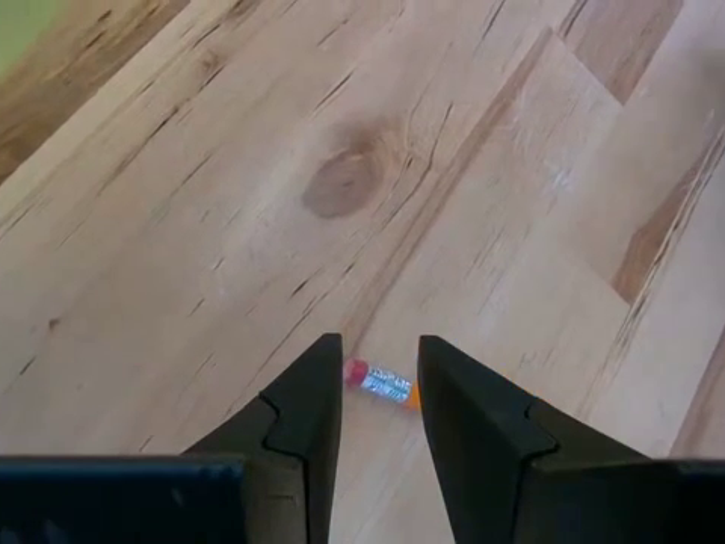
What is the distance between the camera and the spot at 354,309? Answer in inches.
5.6 inches.
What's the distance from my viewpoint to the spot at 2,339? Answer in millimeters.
111 millimeters.
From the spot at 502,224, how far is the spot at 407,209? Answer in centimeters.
3.5 centimeters.
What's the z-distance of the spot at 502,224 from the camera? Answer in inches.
6.5 inches.
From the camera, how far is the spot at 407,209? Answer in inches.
6.0 inches.
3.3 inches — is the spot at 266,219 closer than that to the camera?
Nope.
